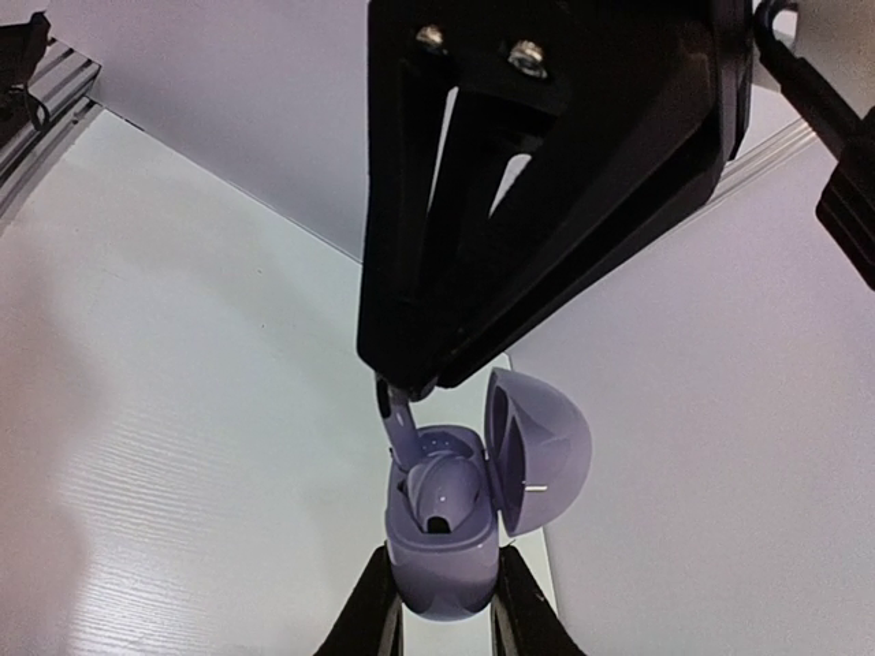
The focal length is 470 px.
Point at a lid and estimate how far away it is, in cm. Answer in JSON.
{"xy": [539, 443], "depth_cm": 8.3}
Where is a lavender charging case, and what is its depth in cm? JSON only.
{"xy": [454, 481], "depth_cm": 8.0}
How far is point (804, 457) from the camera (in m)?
0.41
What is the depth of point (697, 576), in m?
0.44
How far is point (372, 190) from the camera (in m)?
0.09
